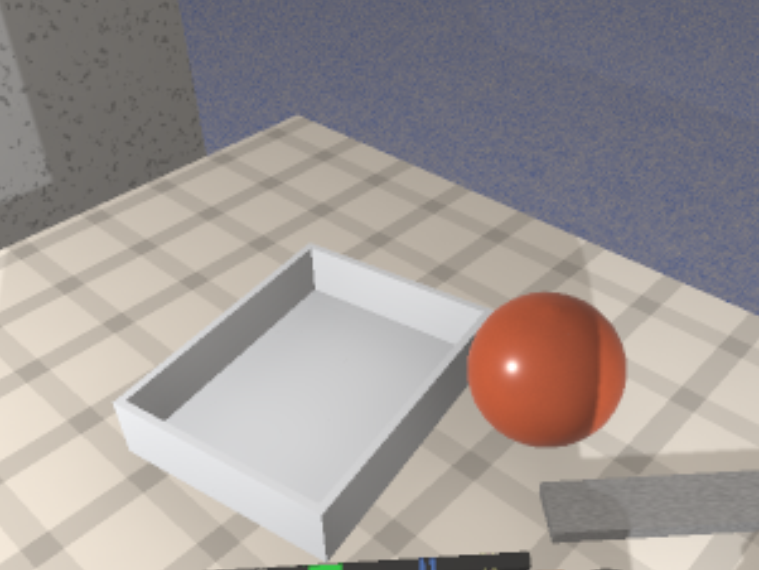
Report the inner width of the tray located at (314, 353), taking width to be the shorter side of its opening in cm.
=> 10
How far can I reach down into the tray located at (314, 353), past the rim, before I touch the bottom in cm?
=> 3
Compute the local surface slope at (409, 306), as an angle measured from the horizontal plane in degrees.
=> 90
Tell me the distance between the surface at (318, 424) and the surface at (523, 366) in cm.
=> 10
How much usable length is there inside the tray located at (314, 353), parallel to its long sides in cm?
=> 13
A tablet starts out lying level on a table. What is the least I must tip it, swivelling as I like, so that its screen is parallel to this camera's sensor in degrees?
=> 53
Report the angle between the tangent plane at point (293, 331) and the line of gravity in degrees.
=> 89
